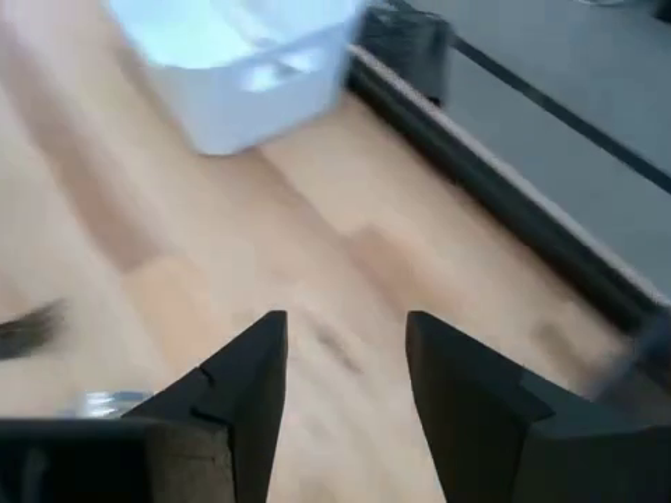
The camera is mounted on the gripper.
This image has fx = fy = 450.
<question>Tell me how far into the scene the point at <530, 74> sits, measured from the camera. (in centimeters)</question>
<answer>Maybe 177.1 cm.</answer>
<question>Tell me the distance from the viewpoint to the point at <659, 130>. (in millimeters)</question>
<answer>I'd say 1663 mm.</answer>
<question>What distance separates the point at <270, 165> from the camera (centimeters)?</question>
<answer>32.2 cm.</answer>
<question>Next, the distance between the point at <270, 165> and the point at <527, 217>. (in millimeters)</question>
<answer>Estimated: 176 mm.</answer>
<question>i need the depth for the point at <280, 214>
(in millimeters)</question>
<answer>301 mm or so.</answer>
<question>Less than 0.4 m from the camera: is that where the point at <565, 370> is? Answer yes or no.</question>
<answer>Yes.</answer>
